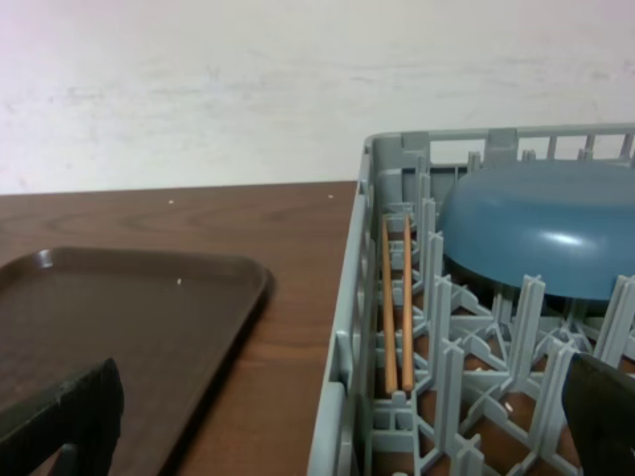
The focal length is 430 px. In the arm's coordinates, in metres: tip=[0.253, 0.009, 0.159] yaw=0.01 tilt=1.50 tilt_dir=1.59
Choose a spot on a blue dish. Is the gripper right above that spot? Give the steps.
Blue dish: pixel (577, 222)
Going straight down, the gripper lands: below the picture
Gap right in the picture ≈ 0.139 m
Gap up in the picture ≈ 0.174 m
Picture right, in the arm's axes = (cos(yaw), sin(yaw)) = (cos(0.01), sin(0.01)) = (1.000, 0.010)
Picture up, in the arm's axes = (-sin(yaw), cos(yaw)) = (-0.010, 1.000)
Move = gap right × picture right + gap up × picture up = 0.139 × (1.000, 0.010) + 0.174 × (-0.010, 1.000) = (0.137, 0.175) m
Target = tip + move = (0.253, 0.009) + (0.137, 0.175) = (0.390, 0.184) m
Distance to move = √(0.137² + 0.175²) = 0.222 m
Lined up (within 0.02 m)? 0.222 ≥ 0.02, so no
